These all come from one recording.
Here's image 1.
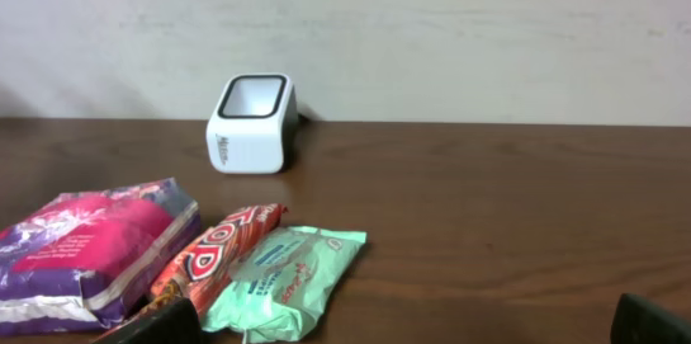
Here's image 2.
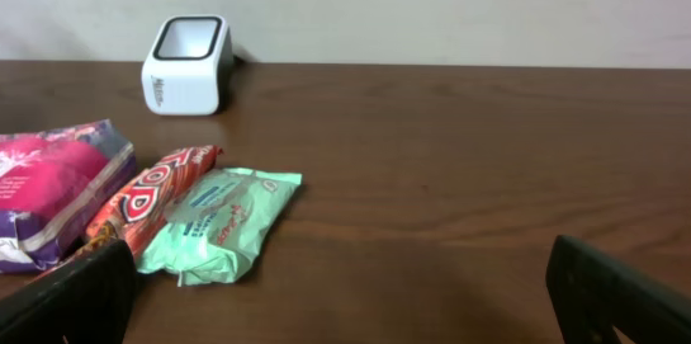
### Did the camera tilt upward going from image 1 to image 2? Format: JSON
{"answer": "no"}

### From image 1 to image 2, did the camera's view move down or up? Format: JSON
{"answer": "down"}

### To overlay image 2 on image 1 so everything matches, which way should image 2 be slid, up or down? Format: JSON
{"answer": "down"}

